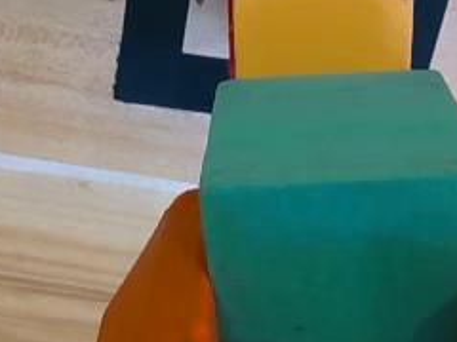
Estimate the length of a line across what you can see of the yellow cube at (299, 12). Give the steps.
Actual span ≈ 3.8 cm
Endpoints: (233, 12), (412, 12)
Span in the image = 412 - 233 = 179 px
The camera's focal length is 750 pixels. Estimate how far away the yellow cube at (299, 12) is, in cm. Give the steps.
Distance = focal length · actual span / span in the image = 750 · 3.8 / 179 = 15.9 cm
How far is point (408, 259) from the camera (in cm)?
11.2
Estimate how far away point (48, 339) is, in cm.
29.3
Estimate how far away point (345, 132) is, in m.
0.118
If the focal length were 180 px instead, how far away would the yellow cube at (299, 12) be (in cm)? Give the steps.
Distance = focal length · actual span / span in the image = 180 · 3.8 / 179 = 3.8 cm
